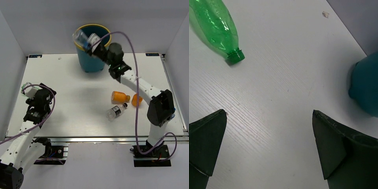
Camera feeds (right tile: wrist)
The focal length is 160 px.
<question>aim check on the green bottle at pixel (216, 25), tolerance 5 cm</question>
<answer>no</answer>
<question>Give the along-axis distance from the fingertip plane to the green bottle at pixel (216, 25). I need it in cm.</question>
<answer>About 19.9 cm, forward only.</answer>
